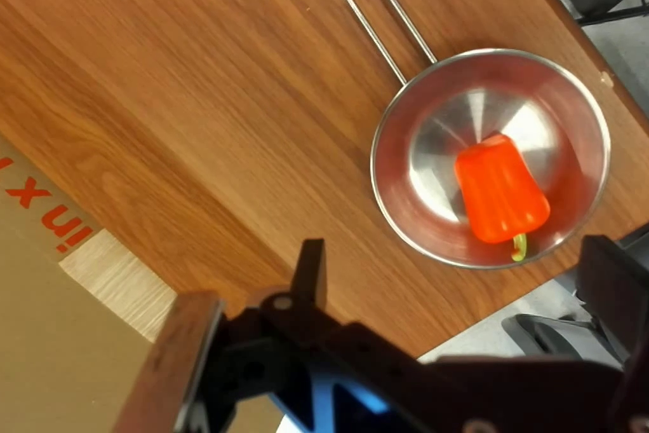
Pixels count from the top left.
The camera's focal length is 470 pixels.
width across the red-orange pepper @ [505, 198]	1.6 inches
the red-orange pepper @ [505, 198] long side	2.3 inches
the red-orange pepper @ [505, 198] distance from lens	10.6 inches
